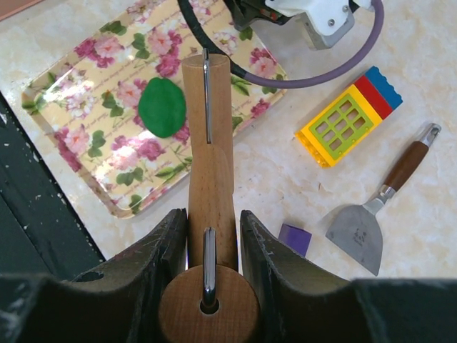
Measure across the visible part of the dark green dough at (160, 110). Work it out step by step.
True size ~ 6.9 cm
Edge pixels: (149, 130), (176, 85)
Size in pixels = sqrt((176 - 149)**2 + (130 - 85)**2) = 52 px
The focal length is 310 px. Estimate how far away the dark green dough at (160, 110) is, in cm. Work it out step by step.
Distance = focal length * true size / size in pixels = 310 * 6.9 / 52 = 41.1 cm
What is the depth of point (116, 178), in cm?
40.7
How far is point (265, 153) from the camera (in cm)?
42.8
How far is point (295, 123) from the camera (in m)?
0.431
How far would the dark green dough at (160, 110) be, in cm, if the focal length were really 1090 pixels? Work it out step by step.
Distance = focal length * true size / size in pixels = 1090 * 6.9 / 52 = 144.6 cm
